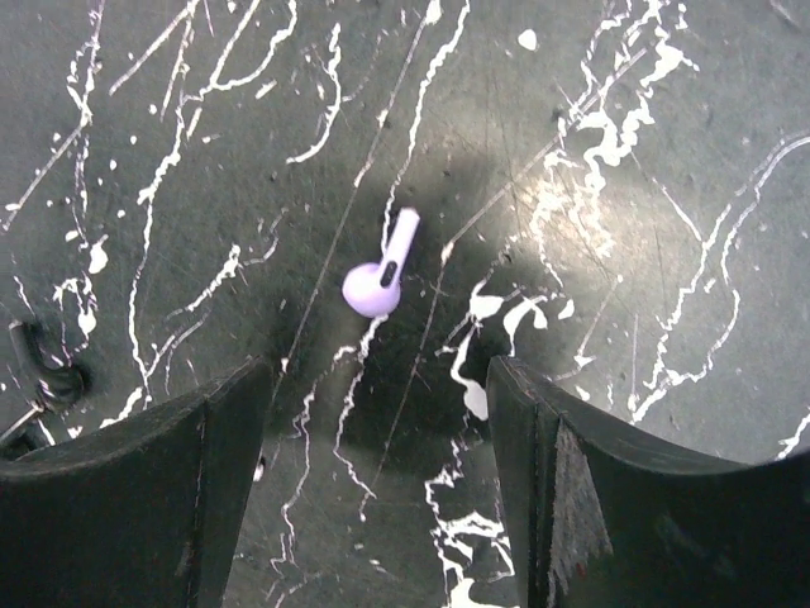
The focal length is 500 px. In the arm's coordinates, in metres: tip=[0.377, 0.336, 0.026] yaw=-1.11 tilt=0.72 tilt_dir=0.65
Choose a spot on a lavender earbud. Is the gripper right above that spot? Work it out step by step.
Lavender earbud: at (372, 284)
Spot straight below the gripper: (383, 358)
Error right in the picture ≈ -0.001 m
Error up in the picture ≈ 0.024 m
Picture right, in the arm's axes = (cos(yaw), sin(yaw)) = (cos(-1.11), sin(-1.11)) = (0.445, -0.896)
Picture up, in the arm's axes = (-sin(yaw), cos(yaw)) = (0.896, 0.445)
Move = error right × picture right + error up × picture up = -0.001 × (0.445, -0.896) + 0.024 × (0.896, 0.445) = (0.021, 0.012) m
Target = tip + move = (0.377, 0.336) + (0.021, 0.012) = (0.398, 0.348) m
Length of the move = √(0.021² + 0.012²) = 0.024 m
Lined up (within 0.02 m)? 0.024 ≥ 0.02, so no
